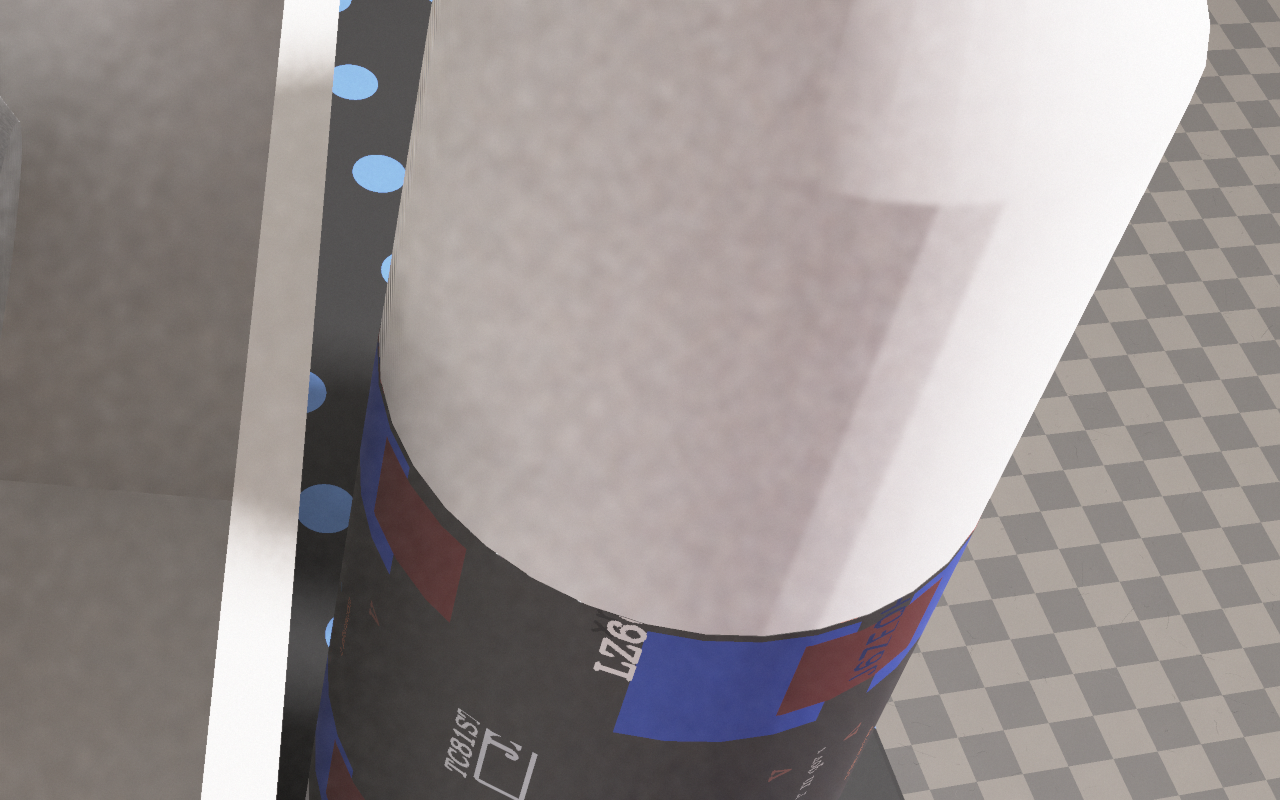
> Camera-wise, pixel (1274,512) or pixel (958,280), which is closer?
Pixel (958,280) is closest.
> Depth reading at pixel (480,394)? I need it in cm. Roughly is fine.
Maybe 27 cm.
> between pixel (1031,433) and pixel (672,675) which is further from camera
My answer is pixel (1031,433).
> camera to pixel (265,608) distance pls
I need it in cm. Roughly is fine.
About 25 cm.
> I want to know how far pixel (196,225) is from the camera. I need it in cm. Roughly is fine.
Looks like 41 cm.
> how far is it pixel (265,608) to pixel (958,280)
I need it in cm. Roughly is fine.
Around 9 cm.
